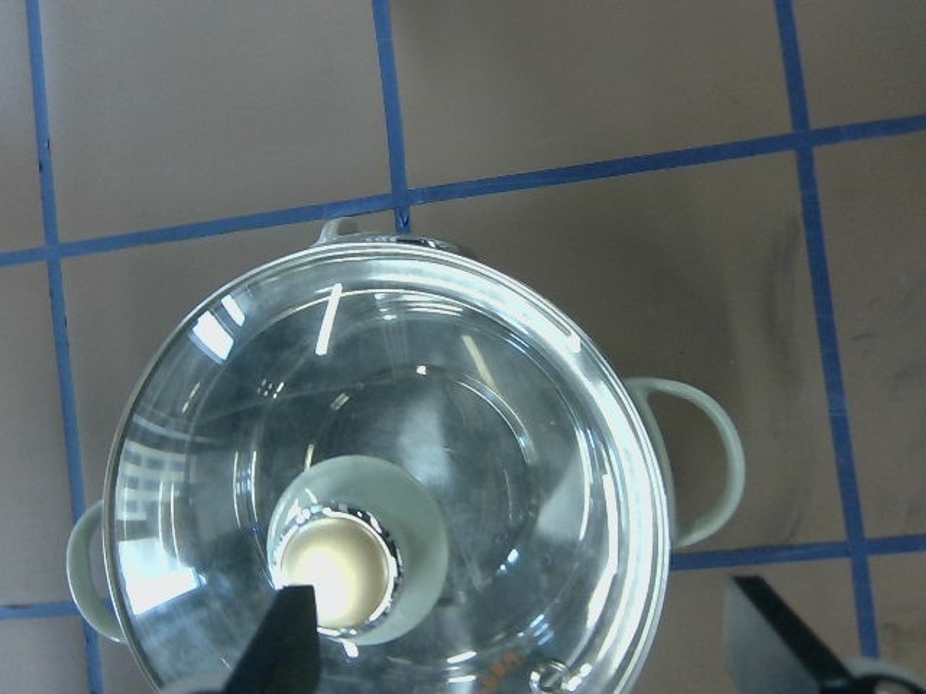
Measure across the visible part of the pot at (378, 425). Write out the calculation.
Real size ~ 24.5 cm
Opposite edges: (146, 371), (641, 664)
Size in pixels = sqrt((641 - 146)**2 + (664 - 371)**2) = 575 px
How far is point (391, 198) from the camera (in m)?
0.42
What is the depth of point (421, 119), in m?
0.42
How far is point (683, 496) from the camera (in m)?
0.40
